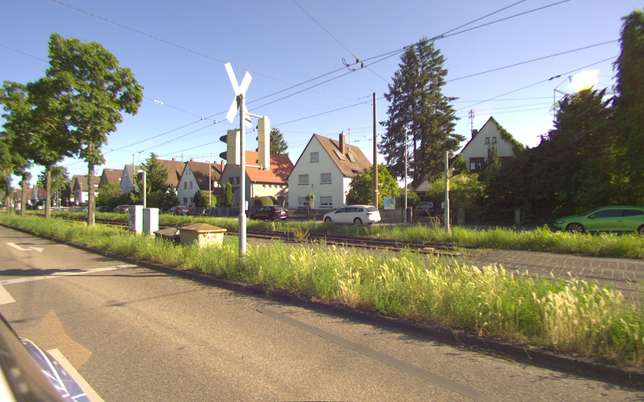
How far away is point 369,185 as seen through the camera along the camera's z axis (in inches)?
1190

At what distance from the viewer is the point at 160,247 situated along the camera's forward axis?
9001 millimetres

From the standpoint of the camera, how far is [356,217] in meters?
24.2

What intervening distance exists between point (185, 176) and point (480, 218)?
5283 cm

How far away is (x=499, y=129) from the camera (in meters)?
33.9

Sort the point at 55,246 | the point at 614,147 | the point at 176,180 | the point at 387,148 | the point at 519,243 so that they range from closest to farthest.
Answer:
the point at 519,243, the point at 55,246, the point at 614,147, the point at 387,148, the point at 176,180

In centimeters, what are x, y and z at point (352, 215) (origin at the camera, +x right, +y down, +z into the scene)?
(260, 110, 2444)

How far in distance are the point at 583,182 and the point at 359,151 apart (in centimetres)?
3280

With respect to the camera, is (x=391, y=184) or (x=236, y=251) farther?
(x=391, y=184)

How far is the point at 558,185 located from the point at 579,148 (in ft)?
8.31

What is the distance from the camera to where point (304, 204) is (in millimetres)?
42389

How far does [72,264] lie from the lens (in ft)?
30.2

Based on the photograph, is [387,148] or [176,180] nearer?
[387,148]

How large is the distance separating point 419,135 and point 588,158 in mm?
34554

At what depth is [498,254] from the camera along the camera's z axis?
9.61m

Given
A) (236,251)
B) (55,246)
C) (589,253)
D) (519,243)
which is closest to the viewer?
(236,251)

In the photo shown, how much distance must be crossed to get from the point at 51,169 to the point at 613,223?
32.8 m

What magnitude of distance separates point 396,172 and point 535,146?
38009 millimetres

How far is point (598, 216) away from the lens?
50.9ft

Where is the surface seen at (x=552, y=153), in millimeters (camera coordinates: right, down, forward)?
(14345, -2749, 20388)

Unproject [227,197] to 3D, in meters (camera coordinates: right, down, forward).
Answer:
(-12.54, -0.33, 46.93)

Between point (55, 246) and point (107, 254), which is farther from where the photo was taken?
point (55, 246)

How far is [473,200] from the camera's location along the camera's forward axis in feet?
77.6
